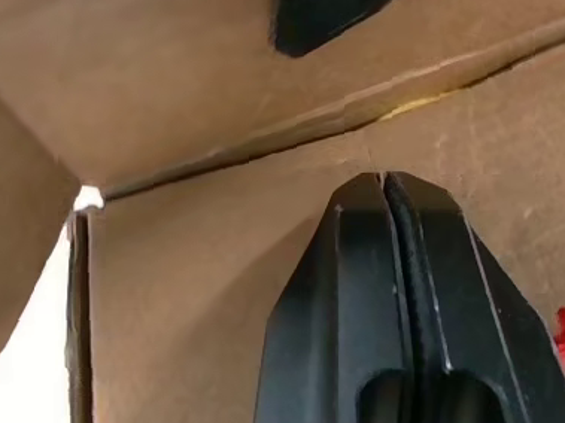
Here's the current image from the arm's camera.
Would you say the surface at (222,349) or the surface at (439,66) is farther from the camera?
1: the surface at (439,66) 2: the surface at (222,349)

1

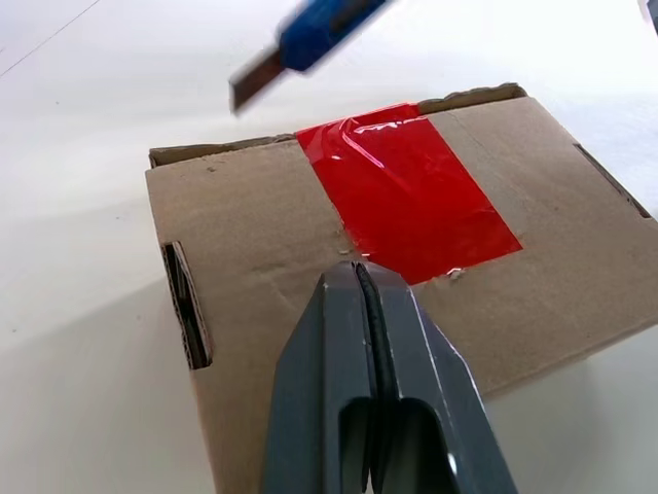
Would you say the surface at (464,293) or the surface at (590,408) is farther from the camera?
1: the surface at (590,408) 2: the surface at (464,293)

1

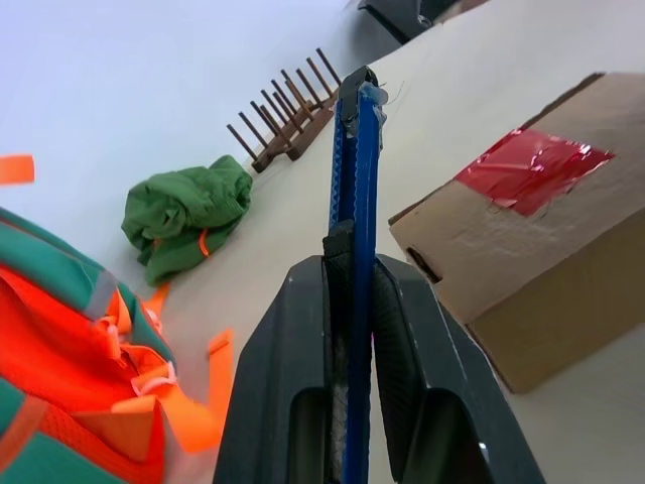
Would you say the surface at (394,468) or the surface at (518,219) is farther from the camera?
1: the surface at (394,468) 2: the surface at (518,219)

2

